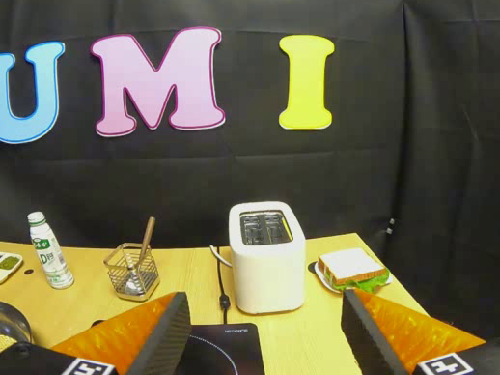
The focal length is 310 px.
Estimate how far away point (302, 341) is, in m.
0.437
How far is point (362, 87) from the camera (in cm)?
98.1
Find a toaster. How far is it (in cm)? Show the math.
Position in the image: (267, 256)
Endpoints: (230, 259), (305, 255)
Size in the image = sqrt((305 - 230)**2 + (259 - 255)**2) = 75 px
Actual size ~ 12.3 cm
Depth = focal length * actual size / size in the image = 310 * 12.3 / 75 = 50.8 cm
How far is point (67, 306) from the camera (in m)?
0.507
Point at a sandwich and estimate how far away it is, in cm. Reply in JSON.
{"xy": [354, 269], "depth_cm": 56.6}
